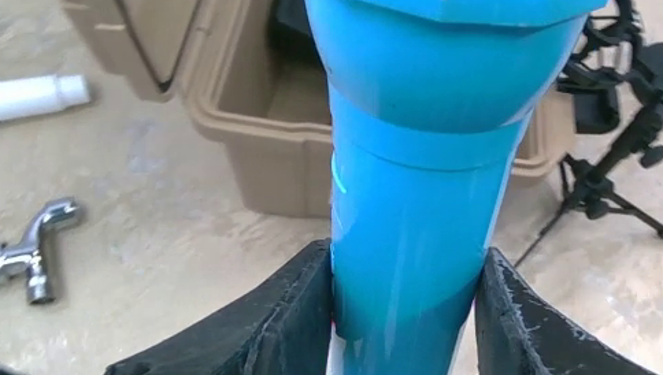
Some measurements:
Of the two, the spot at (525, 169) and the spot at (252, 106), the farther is the spot at (252, 106).
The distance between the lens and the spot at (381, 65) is 7.5 centimeters.
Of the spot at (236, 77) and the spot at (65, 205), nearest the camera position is the spot at (236, 77).
